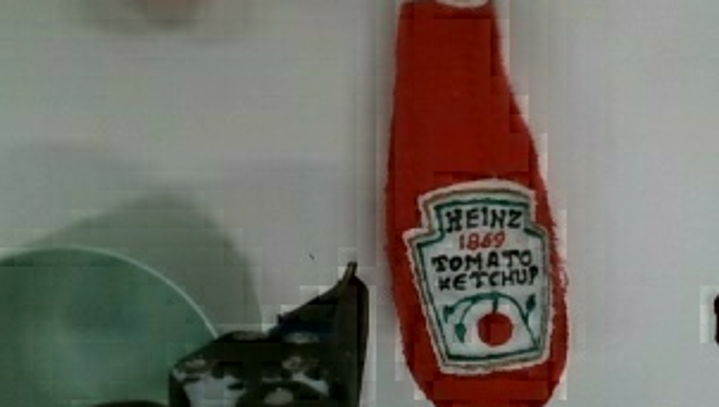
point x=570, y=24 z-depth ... 31.2 centimetres.
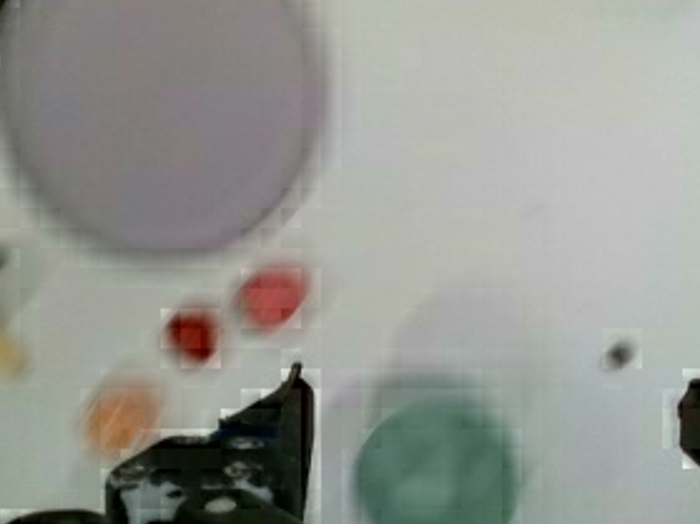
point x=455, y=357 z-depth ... 58.2 centimetres.
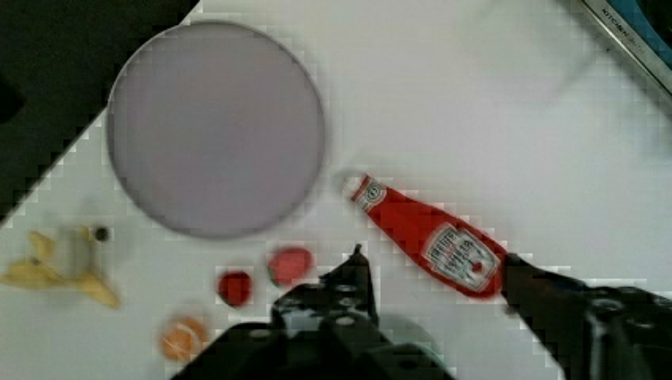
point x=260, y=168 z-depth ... 56.2 centimetres.
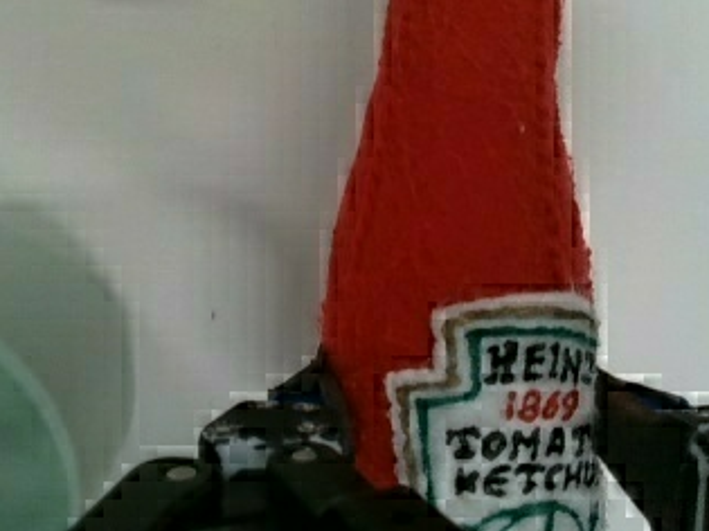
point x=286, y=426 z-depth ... 12.4 centimetres.
